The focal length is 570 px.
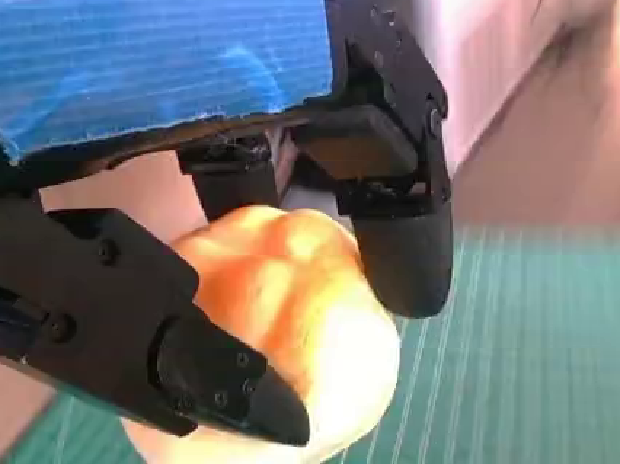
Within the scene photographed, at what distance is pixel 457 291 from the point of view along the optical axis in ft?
0.932

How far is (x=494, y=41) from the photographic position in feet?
5.924

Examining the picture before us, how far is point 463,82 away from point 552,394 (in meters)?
1.606

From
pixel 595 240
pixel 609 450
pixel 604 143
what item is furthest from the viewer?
pixel 604 143

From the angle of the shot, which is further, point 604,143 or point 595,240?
point 604,143

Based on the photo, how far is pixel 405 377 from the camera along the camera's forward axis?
0.803 feet

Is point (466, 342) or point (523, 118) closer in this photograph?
point (466, 342)

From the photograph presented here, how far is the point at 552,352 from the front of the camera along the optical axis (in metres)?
0.241

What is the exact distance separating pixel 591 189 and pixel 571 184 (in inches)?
2.35

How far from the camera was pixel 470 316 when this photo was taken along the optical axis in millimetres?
268

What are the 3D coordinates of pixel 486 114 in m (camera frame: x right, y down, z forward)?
(0.599, -0.400, 1.909)

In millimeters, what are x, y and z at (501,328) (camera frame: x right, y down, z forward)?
(87, 43, 258)

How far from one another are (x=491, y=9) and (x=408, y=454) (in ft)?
5.902

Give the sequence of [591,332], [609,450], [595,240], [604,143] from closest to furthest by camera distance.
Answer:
[609,450] < [591,332] < [595,240] < [604,143]

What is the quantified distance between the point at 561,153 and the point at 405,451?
1.757 metres

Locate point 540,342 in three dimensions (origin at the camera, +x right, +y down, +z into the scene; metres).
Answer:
(0.100, 0.048, 0.246)

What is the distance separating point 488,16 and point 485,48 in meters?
0.097

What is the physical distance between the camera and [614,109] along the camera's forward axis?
1.933 meters

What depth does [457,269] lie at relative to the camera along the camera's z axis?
11.74 inches

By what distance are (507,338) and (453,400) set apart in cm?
4.2

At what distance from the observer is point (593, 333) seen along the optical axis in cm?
24.5

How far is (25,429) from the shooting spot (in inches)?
10.25

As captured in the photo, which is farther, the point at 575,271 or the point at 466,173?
the point at 466,173
